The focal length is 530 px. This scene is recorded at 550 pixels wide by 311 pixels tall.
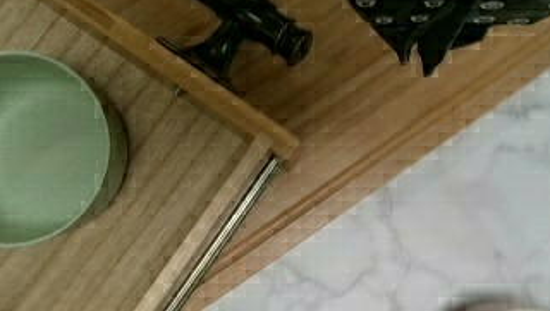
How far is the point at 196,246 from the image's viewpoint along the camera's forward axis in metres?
0.292

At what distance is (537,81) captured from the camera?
0.395 metres

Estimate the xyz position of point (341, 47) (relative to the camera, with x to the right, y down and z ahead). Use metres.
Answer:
(0.049, -0.080, 0.389)

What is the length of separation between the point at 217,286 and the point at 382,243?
124 mm

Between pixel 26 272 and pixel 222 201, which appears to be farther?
pixel 26 272

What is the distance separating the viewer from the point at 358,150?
1.250ft

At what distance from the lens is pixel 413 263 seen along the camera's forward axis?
38.9 cm

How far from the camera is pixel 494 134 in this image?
394 mm

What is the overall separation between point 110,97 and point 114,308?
5.69 inches

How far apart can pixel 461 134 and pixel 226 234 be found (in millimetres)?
197

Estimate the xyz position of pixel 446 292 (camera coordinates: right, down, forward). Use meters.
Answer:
(0.127, 0.102, 0.386)

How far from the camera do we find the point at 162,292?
0.296 metres

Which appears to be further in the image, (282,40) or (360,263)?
(360,263)

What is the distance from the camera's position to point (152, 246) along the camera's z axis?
1.211ft

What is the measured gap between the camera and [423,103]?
38.2 centimetres

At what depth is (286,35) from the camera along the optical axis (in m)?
0.318

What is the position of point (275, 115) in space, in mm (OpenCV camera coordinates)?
(1, -29, 386)

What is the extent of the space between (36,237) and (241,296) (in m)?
0.143

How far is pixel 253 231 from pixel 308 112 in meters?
0.094

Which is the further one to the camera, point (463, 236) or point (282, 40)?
point (463, 236)

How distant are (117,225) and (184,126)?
8.2 centimetres
